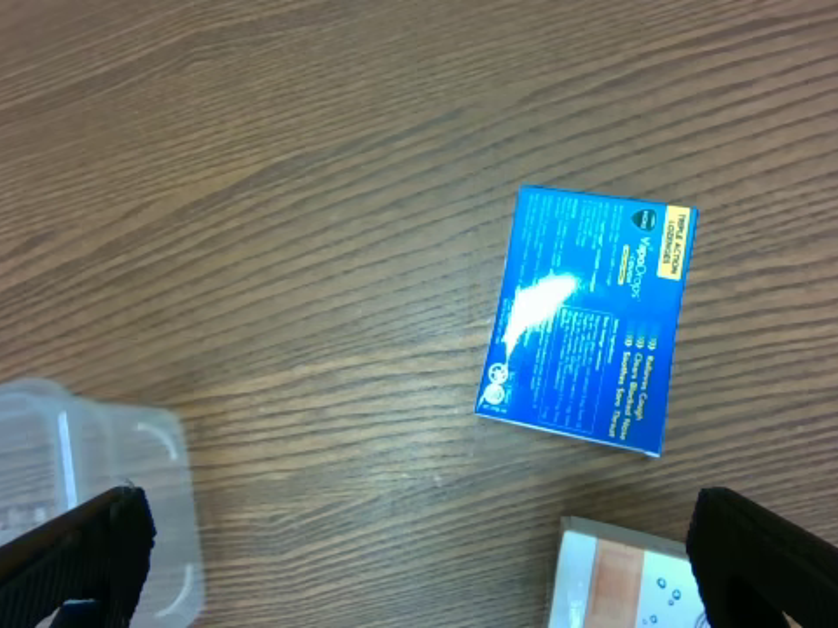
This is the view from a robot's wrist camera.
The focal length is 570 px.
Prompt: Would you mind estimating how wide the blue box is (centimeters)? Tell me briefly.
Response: The span of the blue box from edge to edge is 7.9 centimetres.

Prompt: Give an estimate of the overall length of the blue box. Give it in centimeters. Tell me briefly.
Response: Judging from the image, the blue box is about 11.1 centimetres long.

